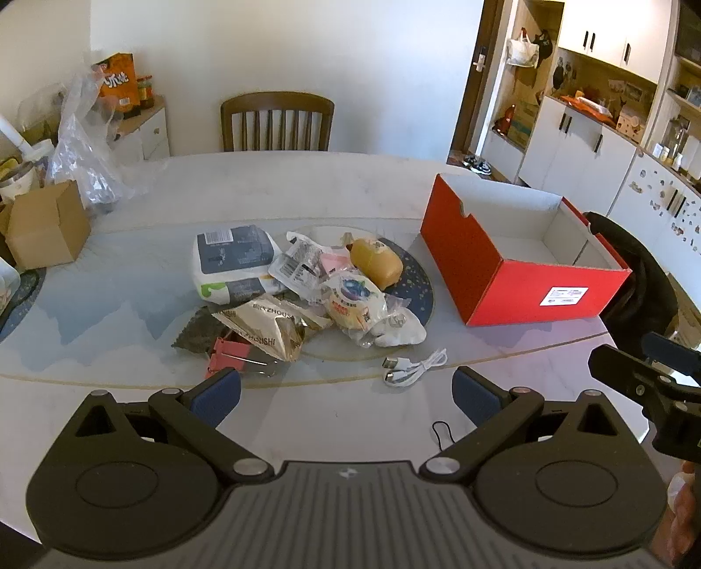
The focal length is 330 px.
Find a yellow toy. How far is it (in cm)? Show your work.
Position in the image: (377, 263)
Endpoints: (353, 240), (398, 280)
Apparent span = √((398 - 353)² + (280 - 240)²) = 60 px
Actual span ≈ 7.8 cm
Depth = focal length × actual span / apparent span = 330 × 7.8 / 60 = 42.9 cm
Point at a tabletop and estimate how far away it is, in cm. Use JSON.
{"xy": [132, 280], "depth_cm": 37.2}
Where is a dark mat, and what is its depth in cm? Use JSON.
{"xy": [416, 280], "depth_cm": 44.0}
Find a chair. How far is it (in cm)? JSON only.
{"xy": [277, 102], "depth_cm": 112.5}
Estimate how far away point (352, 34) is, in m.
0.99
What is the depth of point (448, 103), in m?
1.27
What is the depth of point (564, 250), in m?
0.51
